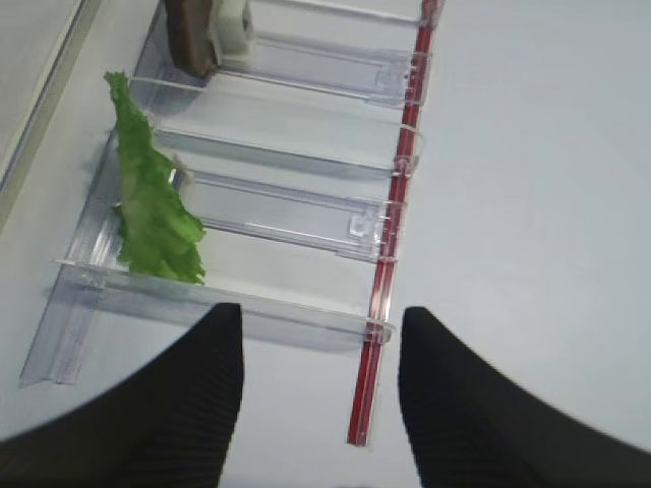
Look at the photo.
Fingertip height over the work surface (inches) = 6.5
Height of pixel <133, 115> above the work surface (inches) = 3.7
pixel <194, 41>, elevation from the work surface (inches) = 2.2
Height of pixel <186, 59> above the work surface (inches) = 1.9
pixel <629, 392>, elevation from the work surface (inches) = 0.0
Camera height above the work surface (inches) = 11.4
